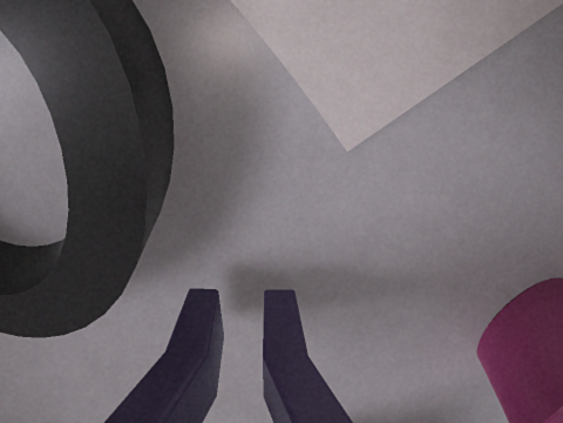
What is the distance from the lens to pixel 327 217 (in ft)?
0.311

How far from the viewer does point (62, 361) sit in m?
0.123

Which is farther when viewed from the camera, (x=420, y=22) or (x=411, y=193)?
(x=411, y=193)

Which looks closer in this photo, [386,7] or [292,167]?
[386,7]

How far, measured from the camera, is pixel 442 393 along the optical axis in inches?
5.87

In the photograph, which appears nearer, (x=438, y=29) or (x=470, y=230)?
(x=438, y=29)

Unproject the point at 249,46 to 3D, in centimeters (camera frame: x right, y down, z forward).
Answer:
(-0.7, -3.6, 7.2)

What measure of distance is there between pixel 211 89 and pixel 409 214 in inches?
2.45

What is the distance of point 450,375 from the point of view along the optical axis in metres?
0.141

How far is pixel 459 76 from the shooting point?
7.7 cm

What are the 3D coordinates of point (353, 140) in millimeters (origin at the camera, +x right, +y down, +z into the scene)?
(17, -17, 82)

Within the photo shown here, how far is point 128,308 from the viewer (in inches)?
4.24

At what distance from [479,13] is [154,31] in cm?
7.6

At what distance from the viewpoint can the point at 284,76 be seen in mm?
76

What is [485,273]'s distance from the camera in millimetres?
110

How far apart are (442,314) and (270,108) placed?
95mm

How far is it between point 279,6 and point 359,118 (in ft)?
0.101
